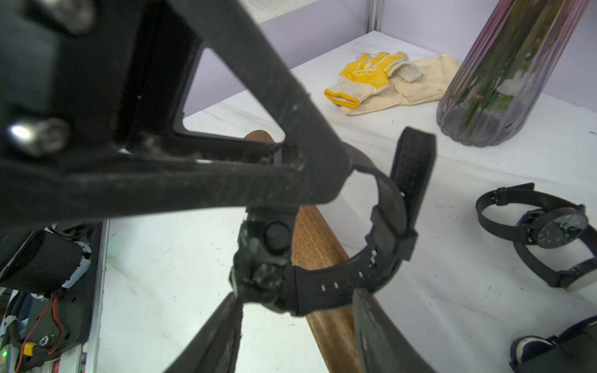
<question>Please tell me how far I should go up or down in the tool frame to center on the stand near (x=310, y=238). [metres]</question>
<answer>Down: 0.029 metres</answer>
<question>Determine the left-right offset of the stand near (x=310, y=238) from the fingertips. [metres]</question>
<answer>Right: 0.012 metres</answer>
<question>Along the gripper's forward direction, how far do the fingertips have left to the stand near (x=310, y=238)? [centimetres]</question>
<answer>~7.3 centimetres</answer>
